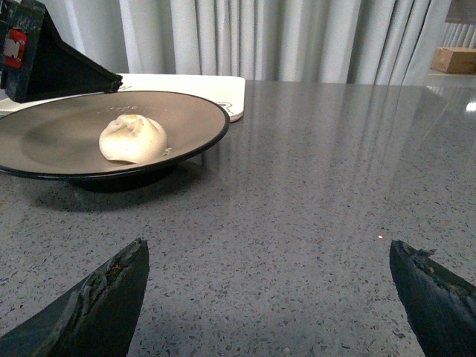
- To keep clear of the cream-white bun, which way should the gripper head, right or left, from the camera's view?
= right
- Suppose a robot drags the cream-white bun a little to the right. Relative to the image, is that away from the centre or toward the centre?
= toward the centre
